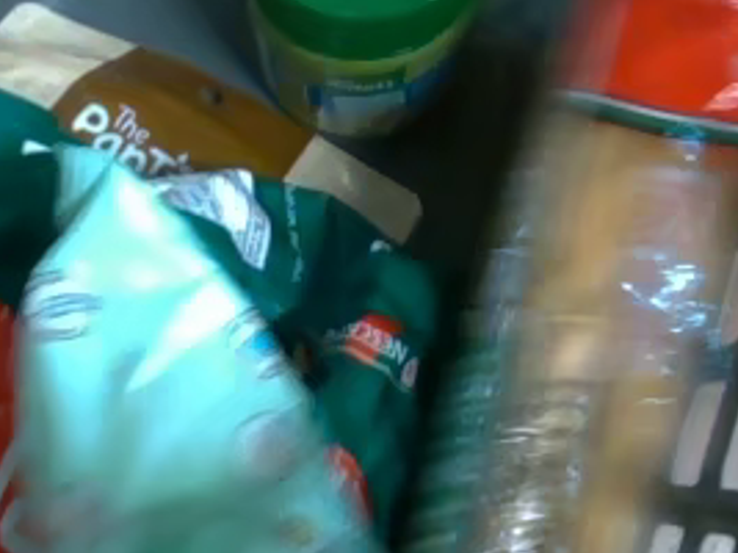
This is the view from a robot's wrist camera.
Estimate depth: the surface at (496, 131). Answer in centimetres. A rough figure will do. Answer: 30cm.
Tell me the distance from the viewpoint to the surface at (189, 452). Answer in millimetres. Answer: 189mm.
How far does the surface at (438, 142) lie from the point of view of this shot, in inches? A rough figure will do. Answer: 12in.
